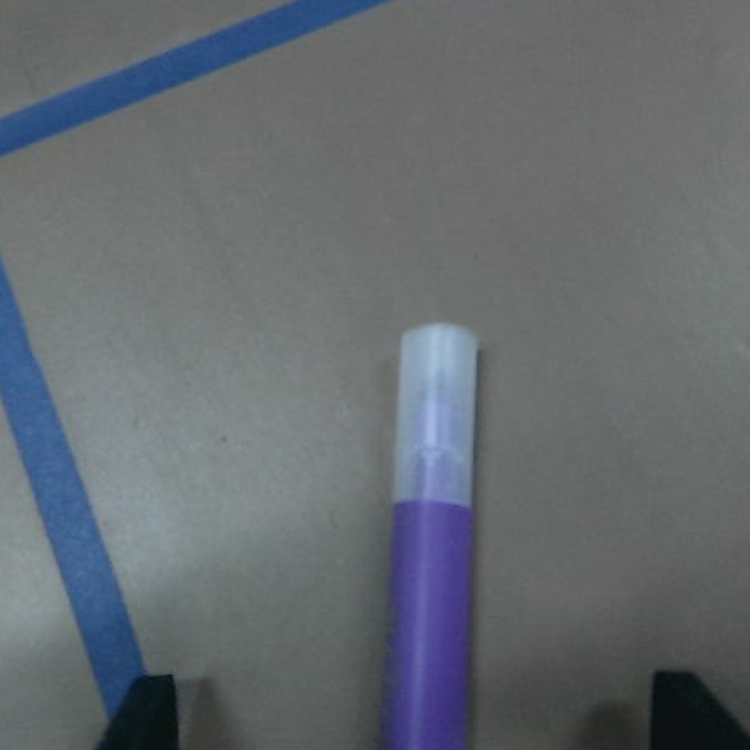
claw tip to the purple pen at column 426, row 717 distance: 0.7 in
